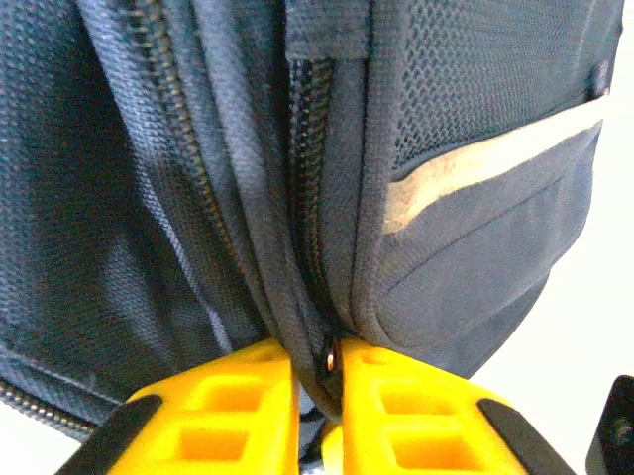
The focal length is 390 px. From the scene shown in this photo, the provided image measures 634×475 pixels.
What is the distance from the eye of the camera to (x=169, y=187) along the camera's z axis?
72mm

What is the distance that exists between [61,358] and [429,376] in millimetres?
76

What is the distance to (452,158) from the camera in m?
0.102

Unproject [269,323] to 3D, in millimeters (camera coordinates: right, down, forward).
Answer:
(-10, 19, 82)

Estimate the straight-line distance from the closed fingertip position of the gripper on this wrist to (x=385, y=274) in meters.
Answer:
0.026

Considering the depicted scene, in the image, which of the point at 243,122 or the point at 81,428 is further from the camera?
the point at 81,428

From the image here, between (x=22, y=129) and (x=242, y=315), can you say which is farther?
(x=242, y=315)

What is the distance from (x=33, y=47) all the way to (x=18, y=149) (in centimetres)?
1.7

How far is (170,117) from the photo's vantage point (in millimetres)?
65

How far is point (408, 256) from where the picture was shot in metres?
0.103

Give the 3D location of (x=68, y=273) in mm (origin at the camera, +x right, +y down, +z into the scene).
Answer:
(-52, 8, 80)

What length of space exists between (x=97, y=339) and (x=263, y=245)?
47 millimetres

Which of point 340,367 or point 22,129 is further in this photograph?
point 340,367

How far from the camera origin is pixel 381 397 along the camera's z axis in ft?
0.224

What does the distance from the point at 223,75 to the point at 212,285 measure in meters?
0.043

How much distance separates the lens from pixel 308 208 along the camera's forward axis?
7.6 centimetres

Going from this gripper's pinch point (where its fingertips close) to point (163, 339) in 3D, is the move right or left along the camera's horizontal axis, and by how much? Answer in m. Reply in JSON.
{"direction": "left", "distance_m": 0.038}

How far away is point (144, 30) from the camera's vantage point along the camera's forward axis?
0.188 feet

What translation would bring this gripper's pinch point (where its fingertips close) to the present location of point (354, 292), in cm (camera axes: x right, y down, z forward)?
(0.7, -1.8, -1.2)

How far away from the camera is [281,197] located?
7.4 cm

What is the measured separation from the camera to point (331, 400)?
9.0 cm

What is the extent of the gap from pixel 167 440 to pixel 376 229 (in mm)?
51

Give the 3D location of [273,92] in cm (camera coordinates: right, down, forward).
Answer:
(-0.7, -2.4, 6.5)

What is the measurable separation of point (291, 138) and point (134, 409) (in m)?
0.052
